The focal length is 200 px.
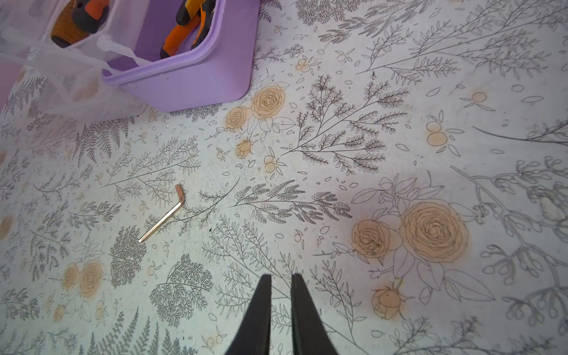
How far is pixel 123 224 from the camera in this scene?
0.244 m

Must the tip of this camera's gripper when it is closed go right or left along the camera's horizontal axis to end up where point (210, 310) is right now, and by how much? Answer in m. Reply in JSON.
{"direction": "left", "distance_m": 0.062}

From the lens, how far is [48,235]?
0.291 m

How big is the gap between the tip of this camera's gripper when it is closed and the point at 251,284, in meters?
0.090

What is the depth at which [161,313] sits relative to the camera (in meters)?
0.194

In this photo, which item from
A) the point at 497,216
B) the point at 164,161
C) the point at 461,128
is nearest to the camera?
the point at 497,216

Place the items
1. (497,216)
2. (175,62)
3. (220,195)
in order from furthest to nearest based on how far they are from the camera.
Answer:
(220,195)
(175,62)
(497,216)

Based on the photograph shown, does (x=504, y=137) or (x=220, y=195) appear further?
(x=220, y=195)

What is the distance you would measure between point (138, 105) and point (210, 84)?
0.148 metres

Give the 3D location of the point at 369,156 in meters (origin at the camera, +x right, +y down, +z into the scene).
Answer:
(0.074, -0.013, 0.167)

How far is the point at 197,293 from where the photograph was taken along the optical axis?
18.7 centimetres

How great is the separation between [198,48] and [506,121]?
23.7 cm

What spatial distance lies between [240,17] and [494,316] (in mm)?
300

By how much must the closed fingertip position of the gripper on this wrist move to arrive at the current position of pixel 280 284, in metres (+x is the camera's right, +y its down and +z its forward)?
(0.000, 0.035, 0.070)

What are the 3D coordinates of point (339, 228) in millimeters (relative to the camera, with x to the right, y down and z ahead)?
(47, 42, 160)

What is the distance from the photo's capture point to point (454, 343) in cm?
12.1

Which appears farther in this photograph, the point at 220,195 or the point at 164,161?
the point at 164,161

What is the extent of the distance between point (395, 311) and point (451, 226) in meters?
0.067

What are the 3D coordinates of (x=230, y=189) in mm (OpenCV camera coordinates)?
(-53, 16, 205)

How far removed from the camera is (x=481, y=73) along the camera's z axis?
0.509ft

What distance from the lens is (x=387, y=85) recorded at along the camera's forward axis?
17.8 centimetres

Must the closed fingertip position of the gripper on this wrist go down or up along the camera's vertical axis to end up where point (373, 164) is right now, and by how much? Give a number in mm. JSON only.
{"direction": "up", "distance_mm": 57}

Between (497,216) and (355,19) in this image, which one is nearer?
(497,216)

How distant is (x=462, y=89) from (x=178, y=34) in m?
0.330

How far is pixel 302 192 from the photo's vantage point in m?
0.178

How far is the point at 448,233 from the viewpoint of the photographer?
0.446ft

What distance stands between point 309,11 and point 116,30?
19.8cm
